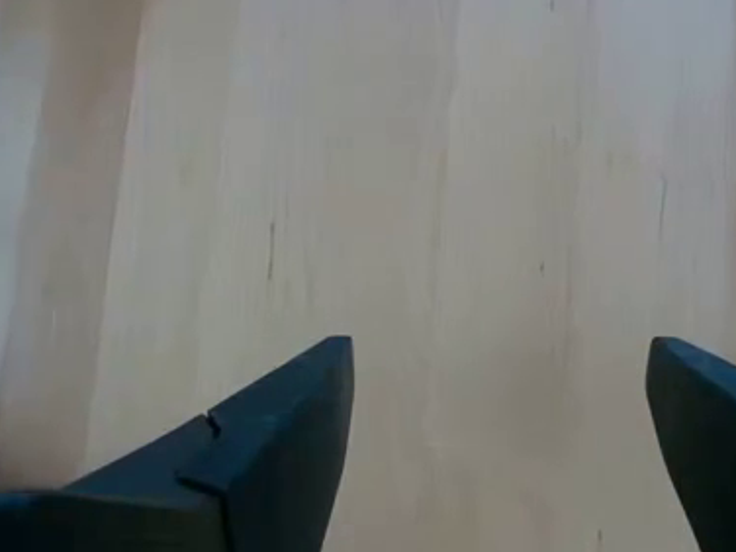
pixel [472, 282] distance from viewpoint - 8.7 in.
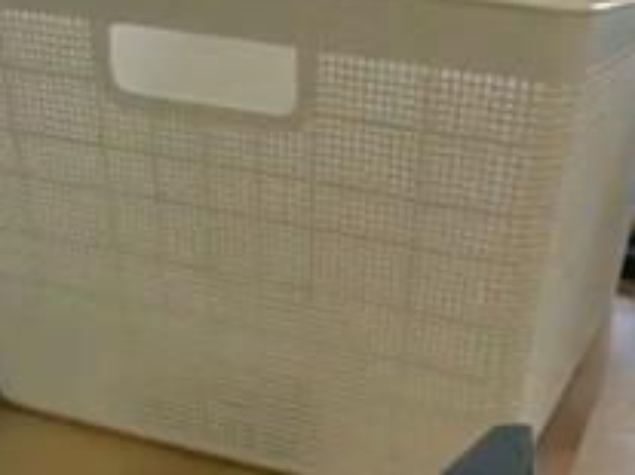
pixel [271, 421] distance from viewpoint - 18.0 in.
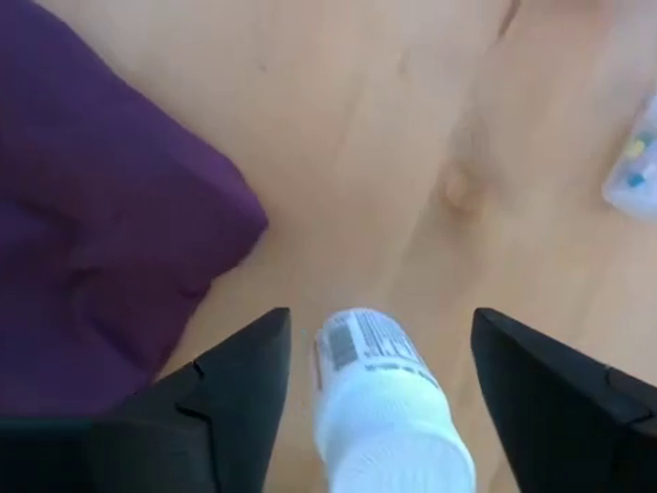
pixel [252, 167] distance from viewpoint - 8.0 in.
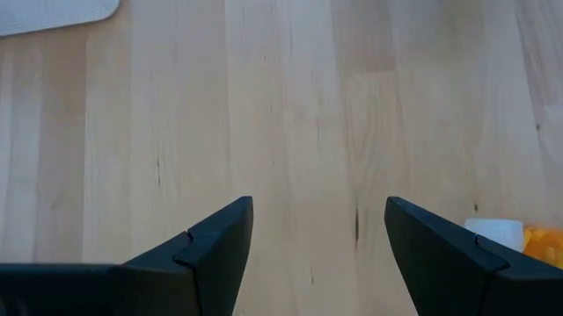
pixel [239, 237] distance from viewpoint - 3.5 in.
